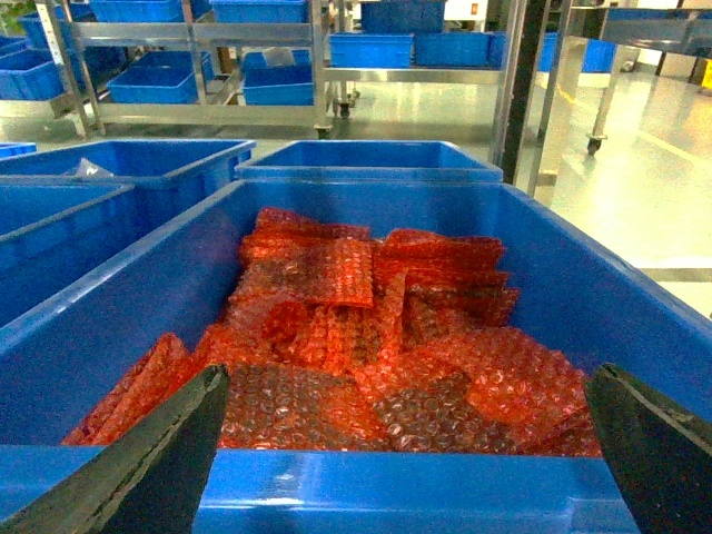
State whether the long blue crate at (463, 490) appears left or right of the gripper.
Right
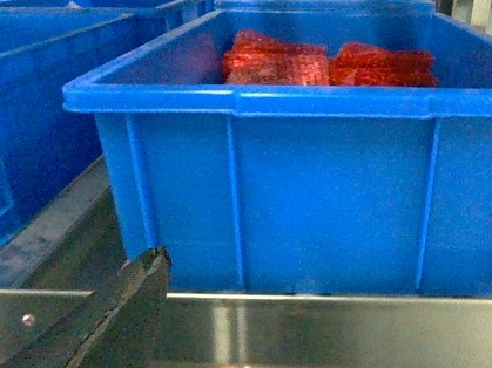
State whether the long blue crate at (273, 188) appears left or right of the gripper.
Left
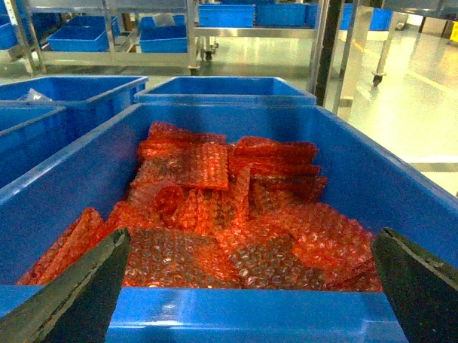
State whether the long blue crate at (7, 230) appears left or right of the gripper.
Left
